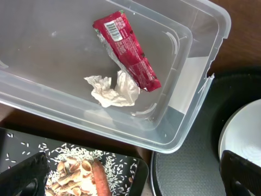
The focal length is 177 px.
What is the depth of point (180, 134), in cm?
22.3
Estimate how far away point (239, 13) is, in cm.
31.6
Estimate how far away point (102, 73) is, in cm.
29.6
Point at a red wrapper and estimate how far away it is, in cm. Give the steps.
Location: (127, 52)
Endpoints: (107, 16), (145, 90)
Apparent size = √((145 − 107)² + (90 − 16)²) = 83 px
True size ≈ 12.8 cm
Depth = focal length × true size / apparent size = 177 × 12.8 / 83 = 27.3 cm
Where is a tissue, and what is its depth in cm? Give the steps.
Location: (114, 91)
Endpoints: (92, 94), (137, 86)
Apparent size = √((137 − 92)² + (94 − 86)²) = 46 px
True size ≈ 7.3 cm
Depth = focal length × true size / apparent size = 177 × 7.3 / 46 = 28.1 cm
